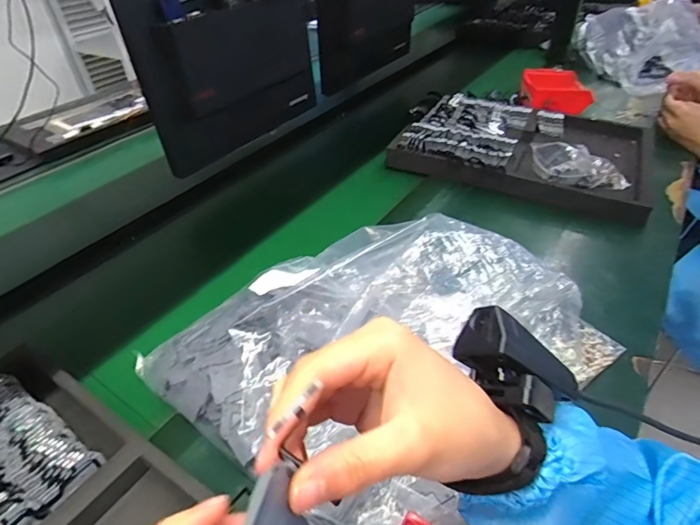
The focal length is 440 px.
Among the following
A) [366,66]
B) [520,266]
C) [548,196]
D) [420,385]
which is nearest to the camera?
[420,385]

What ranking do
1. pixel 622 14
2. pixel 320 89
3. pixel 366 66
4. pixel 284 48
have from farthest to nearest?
pixel 622 14 > pixel 366 66 > pixel 320 89 > pixel 284 48

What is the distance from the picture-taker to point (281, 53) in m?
0.811

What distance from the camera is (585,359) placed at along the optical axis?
0.482 meters

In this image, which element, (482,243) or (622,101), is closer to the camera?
(482,243)

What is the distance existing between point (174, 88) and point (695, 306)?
1015 millimetres

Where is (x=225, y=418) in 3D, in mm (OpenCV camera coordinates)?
(-115, 144, 407)

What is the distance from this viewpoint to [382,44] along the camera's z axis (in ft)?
3.464

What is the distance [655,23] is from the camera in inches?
42.43

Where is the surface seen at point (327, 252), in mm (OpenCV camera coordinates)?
(-27, -12, 517)

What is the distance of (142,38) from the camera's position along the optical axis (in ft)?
1.972

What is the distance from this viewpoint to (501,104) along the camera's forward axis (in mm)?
904

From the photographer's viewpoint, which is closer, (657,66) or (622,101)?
(622,101)

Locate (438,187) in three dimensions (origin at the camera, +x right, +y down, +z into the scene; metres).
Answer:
(0.152, -0.129, 0.754)

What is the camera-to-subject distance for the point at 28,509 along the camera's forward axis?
34.2cm

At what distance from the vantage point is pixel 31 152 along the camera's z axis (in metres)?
0.884

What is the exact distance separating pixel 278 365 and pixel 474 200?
463 mm

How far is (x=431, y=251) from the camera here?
1.152ft

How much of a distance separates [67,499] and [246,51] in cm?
67.0

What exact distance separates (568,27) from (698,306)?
787 millimetres

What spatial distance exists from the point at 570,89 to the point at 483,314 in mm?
947

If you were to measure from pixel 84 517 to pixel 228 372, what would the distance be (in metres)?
0.154

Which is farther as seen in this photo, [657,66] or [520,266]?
[657,66]
